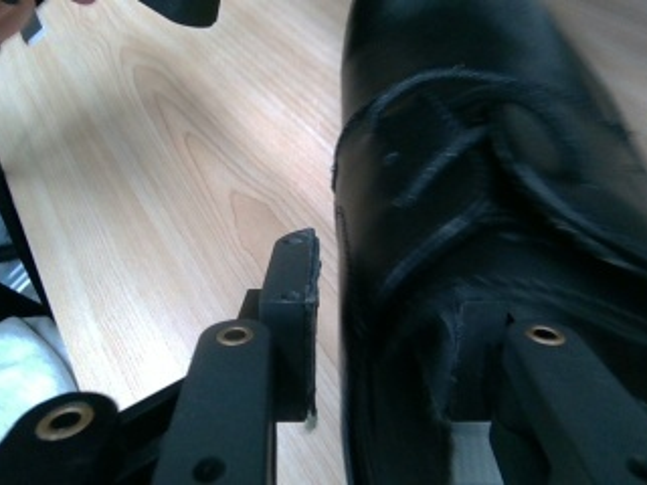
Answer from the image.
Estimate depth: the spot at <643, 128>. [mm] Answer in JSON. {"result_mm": 168}
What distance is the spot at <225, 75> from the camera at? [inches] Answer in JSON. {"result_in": 10.6}
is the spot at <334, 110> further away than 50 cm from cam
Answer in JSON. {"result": false}
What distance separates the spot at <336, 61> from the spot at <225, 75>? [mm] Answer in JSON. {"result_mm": 74}
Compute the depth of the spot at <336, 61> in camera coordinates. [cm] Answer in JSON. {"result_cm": 23.9}
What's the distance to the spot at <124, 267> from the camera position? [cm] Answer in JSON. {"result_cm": 24.5}
